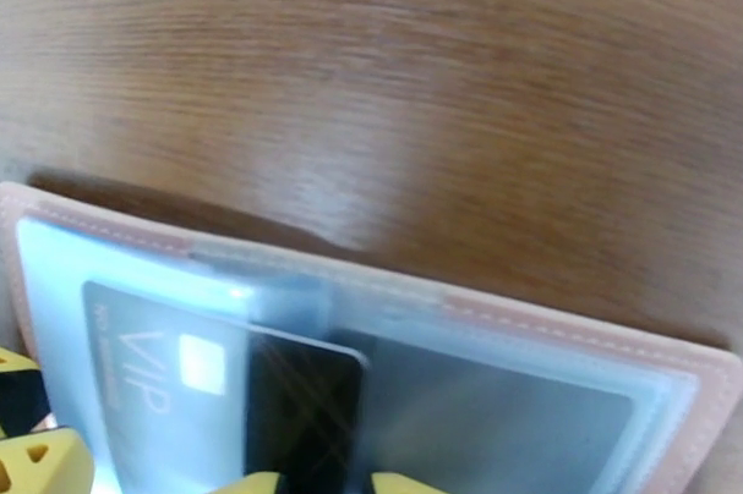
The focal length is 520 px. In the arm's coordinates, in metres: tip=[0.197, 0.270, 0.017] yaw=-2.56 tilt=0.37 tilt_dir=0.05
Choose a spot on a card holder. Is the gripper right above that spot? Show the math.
Card holder: at (572, 424)
Spot straight below the gripper: (351, 478)
Offset right in the image ~ 0.038 m
Offset up in the image ~ 0.017 m
Image right, in the arm's axes = (cos(yaw), sin(yaw)) = (cos(-2.56), sin(-2.56)) = (-0.836, -0.549)
Image up, in the arm's axes = (-sin(yaw), cos(yaw)) = (0.549, -0.836)
Move = offset right * image right + offset up * image up = 0.038 * (-0.836, -0.549) + 0.017 * (0.549, -0.836) = (-0.022, -0.035) m
New position = tip + move = (0.197, 0.270) + (-0.022, -0.035) = (0.175, 0.235) m
Distance to move = sqrt((-0.022)**2 + (-0.035)**2) = 0.041 m
Lined up (within 0.02 m)? 0.041 >= 0.02, so no
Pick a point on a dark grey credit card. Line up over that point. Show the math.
Dark grey credit card: at (212, 401)
Spot straight below the gripper: (351, 478)
Offset right in the image ~ -0.027 m
Offset up in the image ~ 0.013 m
Image right, in the arm's axes = (cos(yaw), sin(yaw)) = (cos(-2.56), sin(-2.56)) = (-0.836, -0.549)
Image up, in the arm's axes = (-sin(yaw), cos(yaw)) = (0.549, -0.836)
Move = offset right * image right + offset up * image up = -0.027 * (-0.836, -0.549) + 0.013 * (0.549, -0.836) = (0.030, 0.004) m
New position = tip + move = (0.197, 0.270) + (0.030, 0.004) = (0.227, 0.274) m
Distance to move = sqrt(0.030**2 + 0.004**2) = 0.030 m
Lined up to begin with (within 0.02 m)? 0.030 >= 0.02, so no
